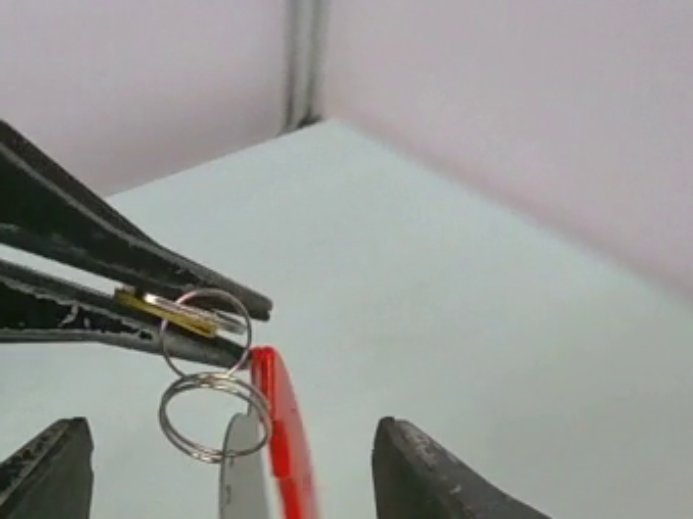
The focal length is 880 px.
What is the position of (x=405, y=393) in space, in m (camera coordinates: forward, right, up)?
(0.585, 0.038, -0.089)

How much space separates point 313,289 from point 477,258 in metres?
0.14

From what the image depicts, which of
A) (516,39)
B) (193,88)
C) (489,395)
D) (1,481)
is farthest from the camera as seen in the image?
(193,88)

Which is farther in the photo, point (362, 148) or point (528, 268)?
point (362, 148)

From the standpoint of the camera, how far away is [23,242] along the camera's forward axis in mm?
146

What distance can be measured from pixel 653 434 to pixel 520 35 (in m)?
0.34

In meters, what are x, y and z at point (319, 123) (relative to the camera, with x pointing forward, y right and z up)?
(0.951, -0.031, 0.142)

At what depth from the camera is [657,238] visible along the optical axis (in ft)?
2.33

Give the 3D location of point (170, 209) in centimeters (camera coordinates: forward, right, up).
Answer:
(75.6, -15.3, 4.3)

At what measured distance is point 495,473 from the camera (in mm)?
534

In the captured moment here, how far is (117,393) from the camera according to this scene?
55.6 centimetres

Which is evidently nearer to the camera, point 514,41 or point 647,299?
point 647,299

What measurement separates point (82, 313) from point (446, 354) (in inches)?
19.17

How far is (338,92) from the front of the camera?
0.92 metres

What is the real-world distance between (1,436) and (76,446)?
1.429 feet

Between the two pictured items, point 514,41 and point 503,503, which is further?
point 514,41

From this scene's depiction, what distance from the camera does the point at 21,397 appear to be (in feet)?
1.78

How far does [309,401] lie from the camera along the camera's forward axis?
1.870 ft

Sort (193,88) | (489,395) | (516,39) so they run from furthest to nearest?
(193,88) → (516,39) → (489,395)

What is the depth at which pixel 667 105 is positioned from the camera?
0.67m

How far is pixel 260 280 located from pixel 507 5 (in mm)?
299

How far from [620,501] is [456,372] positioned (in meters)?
0.14

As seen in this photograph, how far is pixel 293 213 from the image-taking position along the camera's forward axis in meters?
0.76
